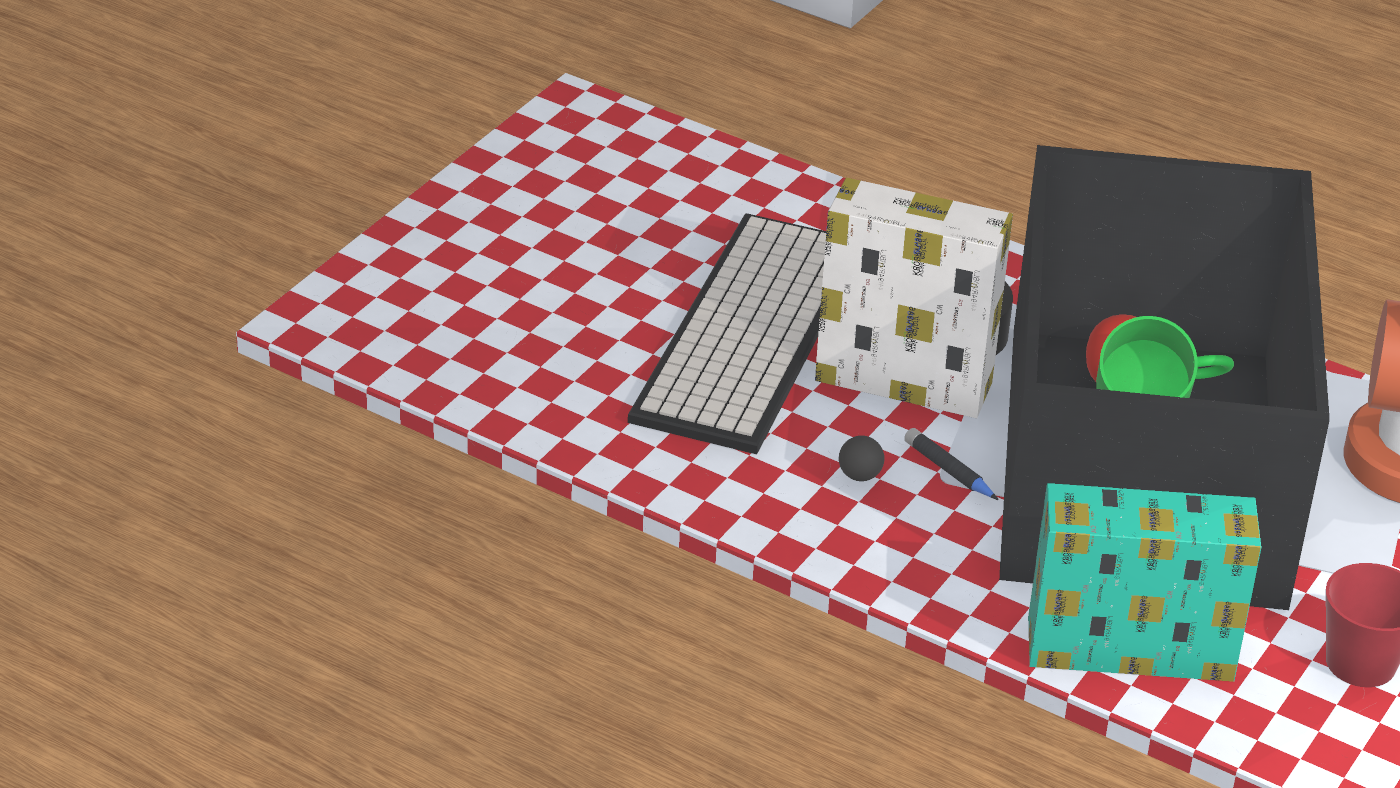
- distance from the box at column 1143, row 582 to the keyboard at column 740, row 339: 0.57 m
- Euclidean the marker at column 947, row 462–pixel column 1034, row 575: 0.21 m
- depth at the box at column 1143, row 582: 2.58 m
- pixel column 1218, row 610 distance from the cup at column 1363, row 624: 0.17 m
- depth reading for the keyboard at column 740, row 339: 2.98 m
